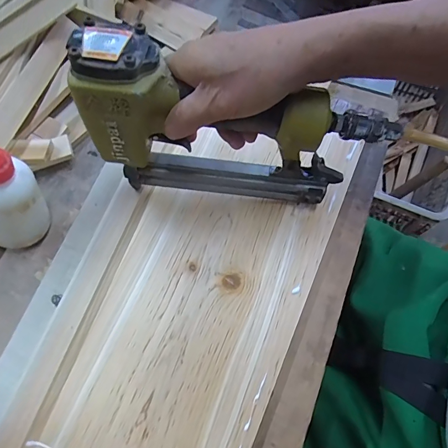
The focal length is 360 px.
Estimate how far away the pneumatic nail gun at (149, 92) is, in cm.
30.8
